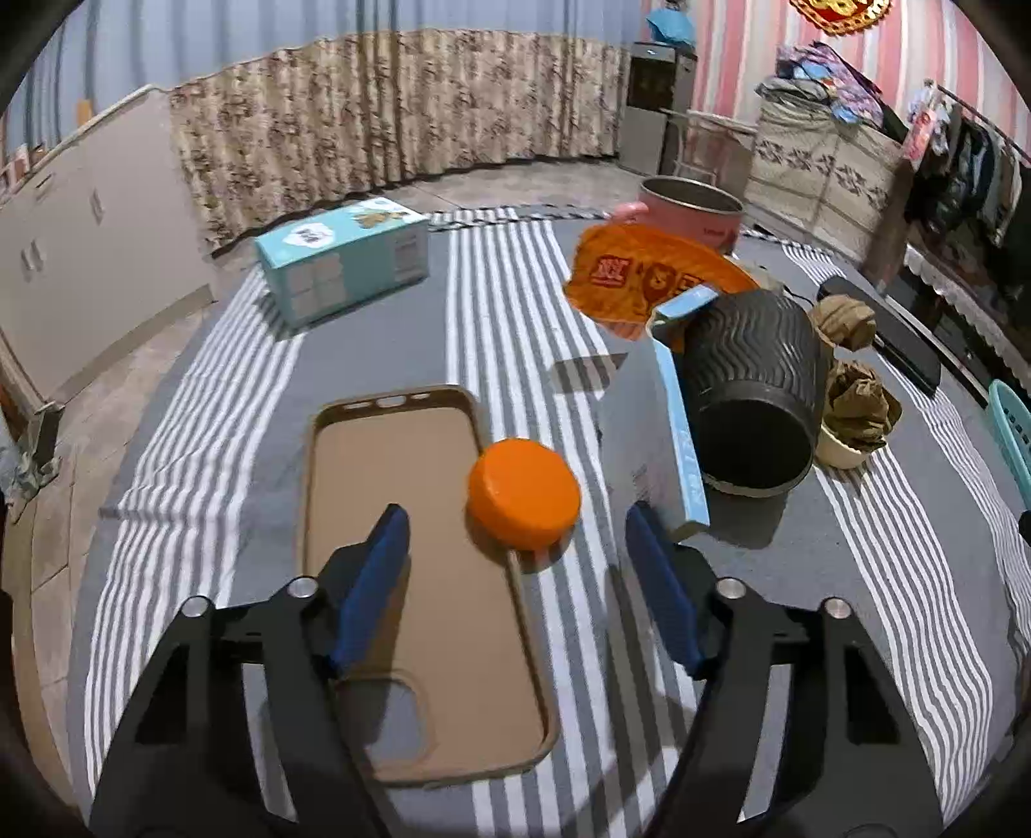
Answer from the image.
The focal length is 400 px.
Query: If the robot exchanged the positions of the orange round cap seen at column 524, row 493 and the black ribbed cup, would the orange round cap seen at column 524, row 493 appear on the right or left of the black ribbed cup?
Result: right
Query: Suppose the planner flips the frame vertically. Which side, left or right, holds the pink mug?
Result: right
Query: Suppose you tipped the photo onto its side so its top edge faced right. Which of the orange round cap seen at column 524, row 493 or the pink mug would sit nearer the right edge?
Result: the pink mug
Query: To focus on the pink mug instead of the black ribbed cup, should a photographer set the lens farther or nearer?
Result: farther
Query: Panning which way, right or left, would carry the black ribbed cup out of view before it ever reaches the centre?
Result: left
